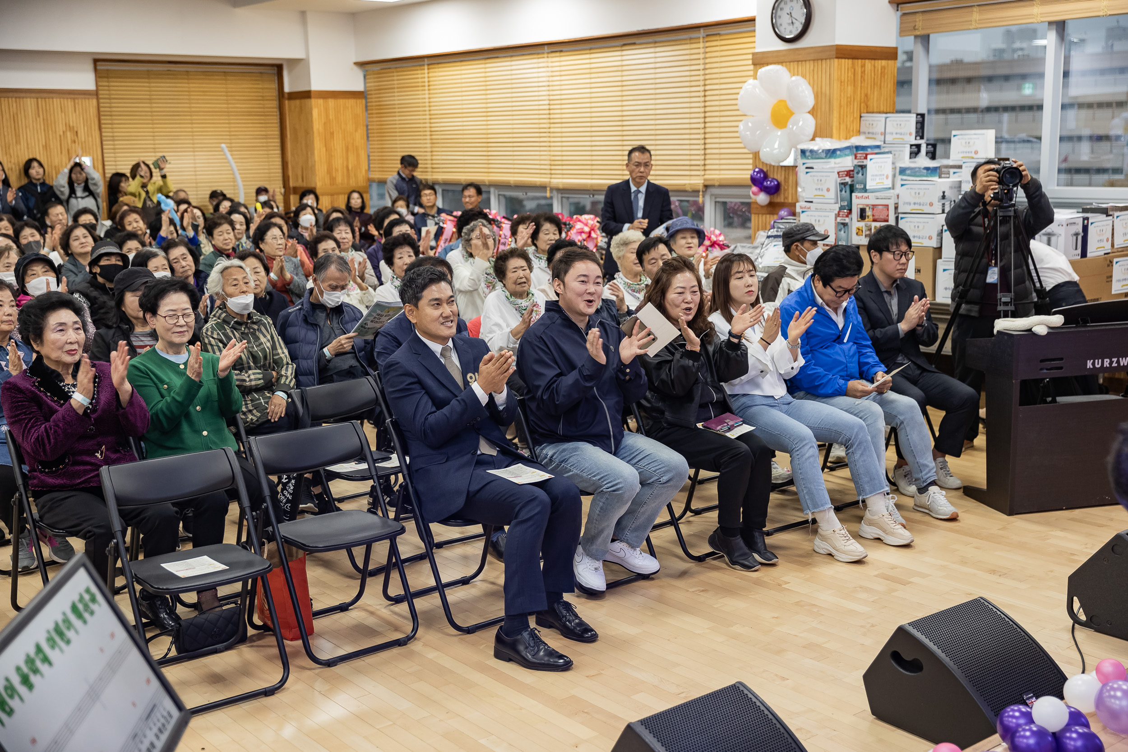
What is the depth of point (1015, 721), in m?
2.182
